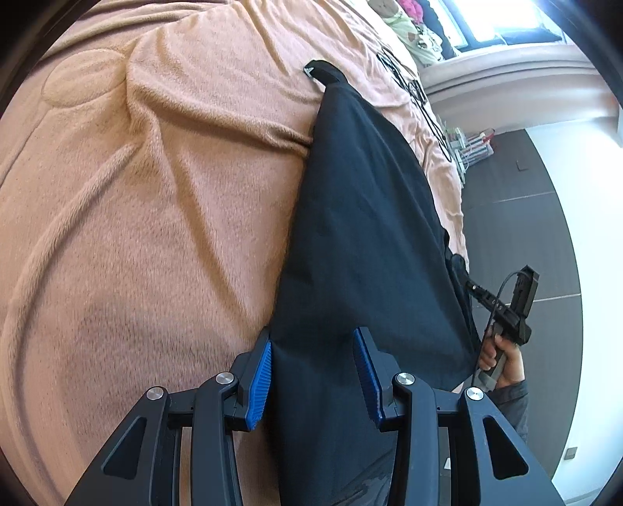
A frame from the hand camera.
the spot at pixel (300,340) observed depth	0.11m
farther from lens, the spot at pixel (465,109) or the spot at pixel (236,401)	the spot at pixel (465,109)
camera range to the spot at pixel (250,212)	0.11m
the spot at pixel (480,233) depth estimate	1.21m
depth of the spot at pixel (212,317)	0.09m
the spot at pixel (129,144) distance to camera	0.06m
